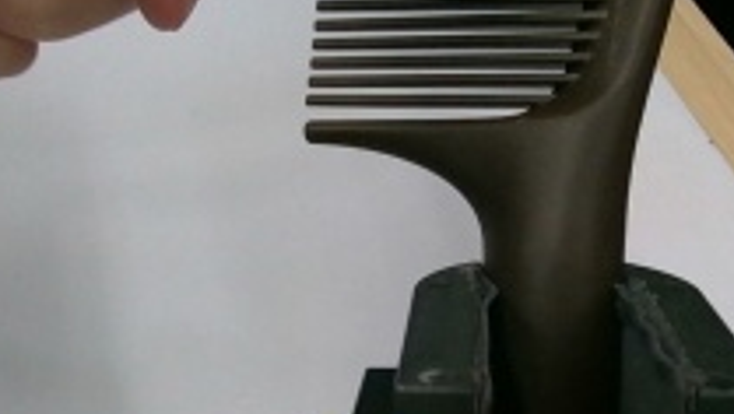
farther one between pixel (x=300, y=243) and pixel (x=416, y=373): pixel (x=300, y=243)
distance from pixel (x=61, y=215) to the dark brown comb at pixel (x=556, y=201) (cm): 31.8
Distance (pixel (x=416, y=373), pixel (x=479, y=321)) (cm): 1.2
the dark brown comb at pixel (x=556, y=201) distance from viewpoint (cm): 8.7
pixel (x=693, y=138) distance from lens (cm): 44.5
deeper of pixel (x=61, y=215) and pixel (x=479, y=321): pixel (x=61, y=215)
